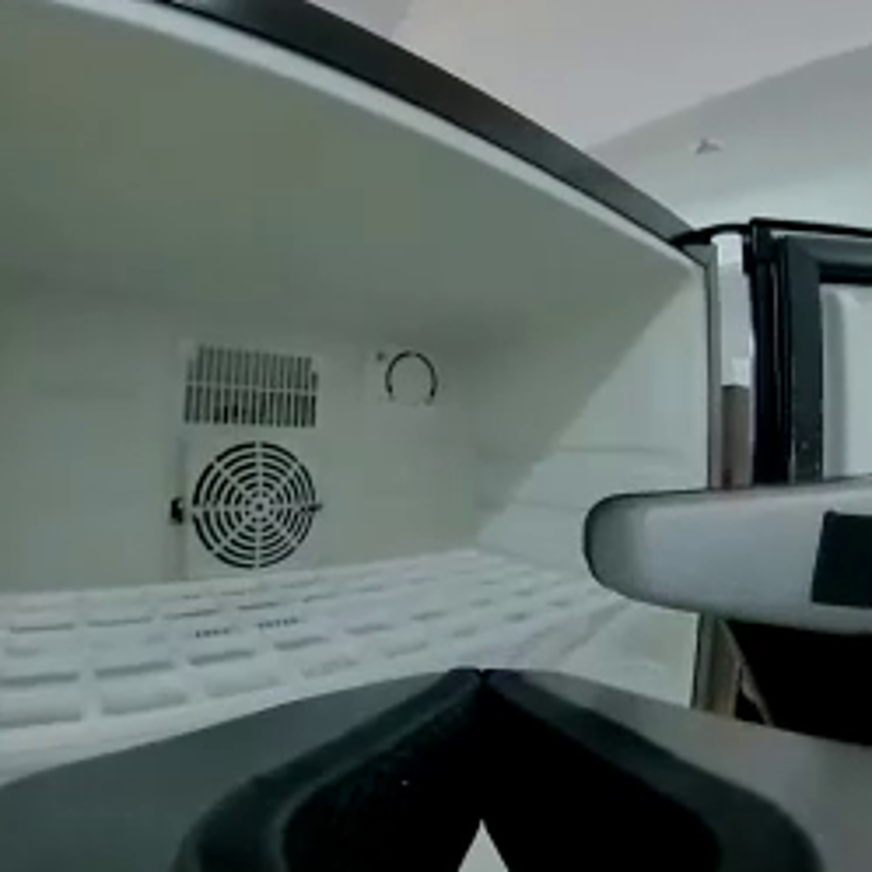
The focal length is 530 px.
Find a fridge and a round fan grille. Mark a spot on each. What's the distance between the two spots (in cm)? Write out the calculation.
Fridge: pixel (138, 358), depth ≈ 28.0 cm
Round fan grille: pixel (253, 502), depth ≈ 31.7 cm
Difference in the image plane ≈ 10.7 cm
Depth difference = 31.7 - 28.0 = 3.7 cm
Distance = √(difference in the image plane² + depth difference²) = √(10.7² + 3.7²) = 11.3 cm
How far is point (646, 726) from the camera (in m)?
0.077
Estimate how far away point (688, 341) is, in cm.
29.9
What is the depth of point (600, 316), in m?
0.340
